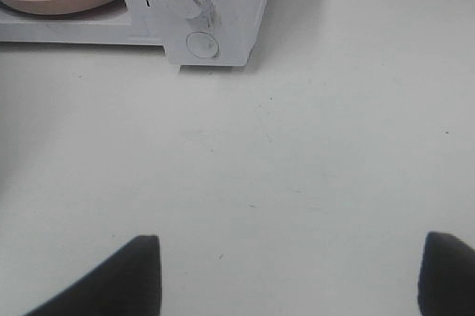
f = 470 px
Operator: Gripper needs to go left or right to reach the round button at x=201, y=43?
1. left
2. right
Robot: 1
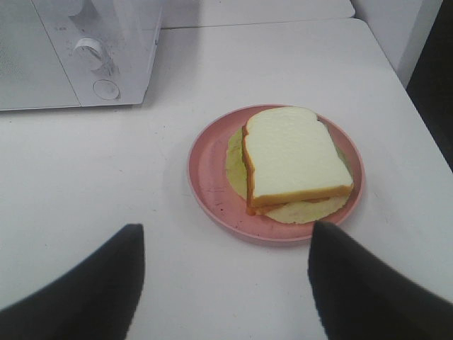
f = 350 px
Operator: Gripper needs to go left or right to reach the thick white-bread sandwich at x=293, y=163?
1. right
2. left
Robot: 1
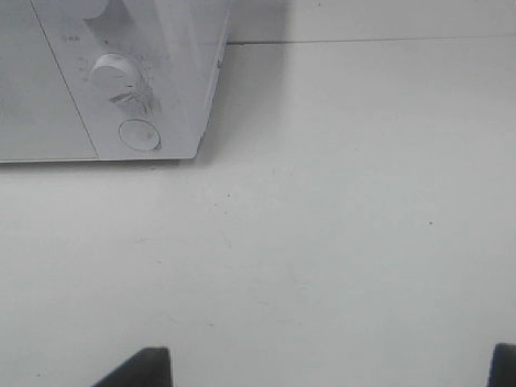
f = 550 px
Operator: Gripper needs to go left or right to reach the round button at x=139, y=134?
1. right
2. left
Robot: 2
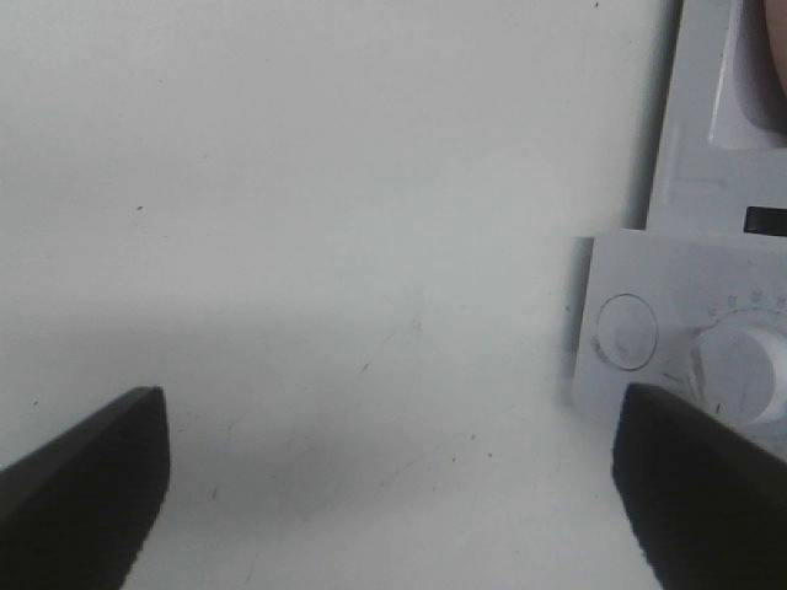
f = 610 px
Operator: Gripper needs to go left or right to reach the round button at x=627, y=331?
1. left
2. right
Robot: 2
